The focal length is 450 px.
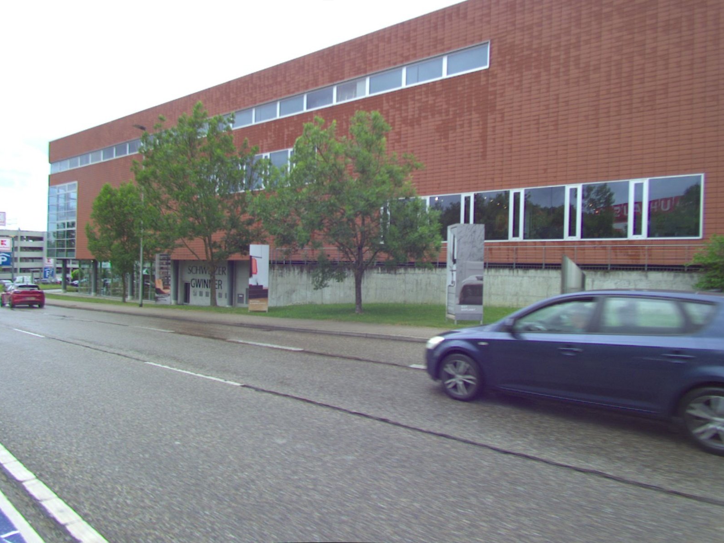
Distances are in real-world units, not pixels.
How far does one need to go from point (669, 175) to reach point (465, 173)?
8.71 m

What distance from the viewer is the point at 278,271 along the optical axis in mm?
29071

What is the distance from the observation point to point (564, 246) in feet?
71.4

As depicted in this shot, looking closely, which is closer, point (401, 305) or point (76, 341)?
point (76, 341)

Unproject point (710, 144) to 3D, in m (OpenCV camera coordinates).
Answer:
(13.85, -4.92, 19.01)

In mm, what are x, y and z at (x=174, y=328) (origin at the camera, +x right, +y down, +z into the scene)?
(-6464, 1927, 15162)

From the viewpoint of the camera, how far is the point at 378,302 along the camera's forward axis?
25.0 meters

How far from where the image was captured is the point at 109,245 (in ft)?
100

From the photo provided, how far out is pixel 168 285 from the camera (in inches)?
1044

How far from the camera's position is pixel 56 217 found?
50.5 m

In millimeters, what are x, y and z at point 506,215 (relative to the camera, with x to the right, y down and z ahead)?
(8874, -3358, 28609)

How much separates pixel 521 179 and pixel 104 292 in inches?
1808

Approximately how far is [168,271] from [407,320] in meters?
17.1

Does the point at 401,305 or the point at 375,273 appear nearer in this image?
the point at 401,305

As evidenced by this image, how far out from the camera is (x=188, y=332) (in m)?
14.1

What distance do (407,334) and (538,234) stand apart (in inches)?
712

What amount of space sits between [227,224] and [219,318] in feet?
25.0

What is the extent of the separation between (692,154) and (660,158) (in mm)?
1028

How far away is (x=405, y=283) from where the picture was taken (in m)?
24.2

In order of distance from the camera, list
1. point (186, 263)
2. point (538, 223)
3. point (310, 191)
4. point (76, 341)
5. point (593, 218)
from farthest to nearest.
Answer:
point (186, 263)
point (593, 218)
point (538, 223)
point (310, 191)
point (76, 341)

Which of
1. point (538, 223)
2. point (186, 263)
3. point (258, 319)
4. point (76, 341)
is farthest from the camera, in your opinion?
point (186, 263)

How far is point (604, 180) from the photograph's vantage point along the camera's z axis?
20.9 m

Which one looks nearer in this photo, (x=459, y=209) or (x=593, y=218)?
(x=459, y=209)
